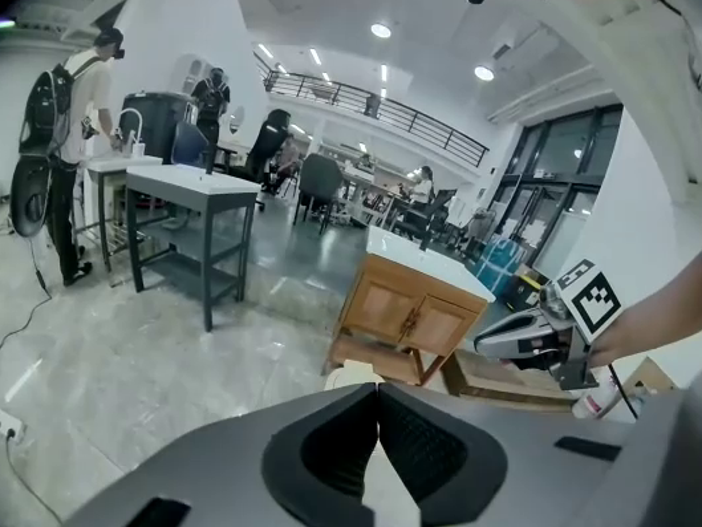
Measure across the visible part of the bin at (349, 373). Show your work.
Physical size ~ 16.8 cm
Edges: (326, 376), (374, 370)
Size in pixels = sqrt((374 - 326)**2 + (376 - 370)**2) = 48 px
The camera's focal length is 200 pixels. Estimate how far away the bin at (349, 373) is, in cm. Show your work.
Depth = focal length * physical size / size in pixels = 200 * 16.8 / 48 = 70.0 cm
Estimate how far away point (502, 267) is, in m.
2.570
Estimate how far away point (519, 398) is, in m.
1.238
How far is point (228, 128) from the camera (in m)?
2.608
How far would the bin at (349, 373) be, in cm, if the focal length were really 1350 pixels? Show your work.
Depth = focal length * physical size / size in pixels = 1350 * 16.8 / 48 = 472.5 cm
